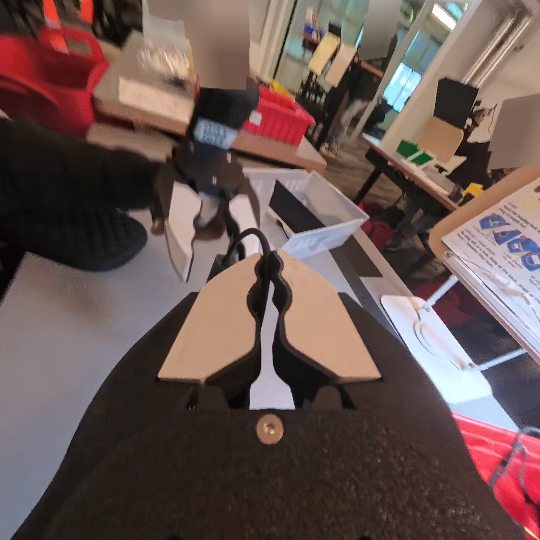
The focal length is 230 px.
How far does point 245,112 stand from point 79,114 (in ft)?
2.144

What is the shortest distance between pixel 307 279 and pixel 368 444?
0.064 metres

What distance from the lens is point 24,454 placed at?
19.7 cm

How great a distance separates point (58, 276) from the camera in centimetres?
30.7

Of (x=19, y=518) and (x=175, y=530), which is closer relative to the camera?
(x=175, y=530)

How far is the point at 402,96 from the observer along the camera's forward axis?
4695 millimetres

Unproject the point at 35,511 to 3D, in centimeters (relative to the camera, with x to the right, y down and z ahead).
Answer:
(-4.4, 4.5, 4.2)

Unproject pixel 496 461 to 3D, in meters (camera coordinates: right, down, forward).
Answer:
(0.289, 0.245, 0.289)

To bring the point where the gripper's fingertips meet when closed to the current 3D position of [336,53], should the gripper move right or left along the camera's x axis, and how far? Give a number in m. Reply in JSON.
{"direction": "right", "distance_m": 0.711}

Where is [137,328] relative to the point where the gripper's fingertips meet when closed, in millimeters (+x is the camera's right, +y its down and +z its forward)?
(-174, 85, 154)

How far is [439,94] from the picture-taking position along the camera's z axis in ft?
5.210

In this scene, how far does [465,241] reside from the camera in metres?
0.410

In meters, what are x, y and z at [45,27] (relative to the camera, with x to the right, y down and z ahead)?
(-0.732, -0.792, 0.739)

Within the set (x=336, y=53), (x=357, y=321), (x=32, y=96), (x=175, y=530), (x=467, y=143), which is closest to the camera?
(x=175, y=530)

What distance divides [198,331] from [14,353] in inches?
11.83

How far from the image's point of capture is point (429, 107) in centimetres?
421.5

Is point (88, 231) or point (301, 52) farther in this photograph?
point (301, 52)

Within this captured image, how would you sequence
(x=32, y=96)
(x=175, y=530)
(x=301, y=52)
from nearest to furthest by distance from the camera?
1. (x=175, y=530)
2. (x=32, y=96)
3. (x=301, y=52)

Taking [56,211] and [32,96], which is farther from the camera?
[32,96]

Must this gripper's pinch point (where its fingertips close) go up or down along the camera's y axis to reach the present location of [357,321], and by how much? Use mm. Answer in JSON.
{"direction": "down", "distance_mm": 27}

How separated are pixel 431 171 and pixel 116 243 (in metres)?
2.525

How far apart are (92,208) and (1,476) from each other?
1.135ft

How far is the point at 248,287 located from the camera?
0.321 ft

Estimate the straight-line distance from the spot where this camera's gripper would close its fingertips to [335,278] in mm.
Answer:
404

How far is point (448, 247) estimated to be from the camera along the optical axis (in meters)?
0.428

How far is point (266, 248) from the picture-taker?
0.130 metres

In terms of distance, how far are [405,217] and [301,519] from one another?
2.556m
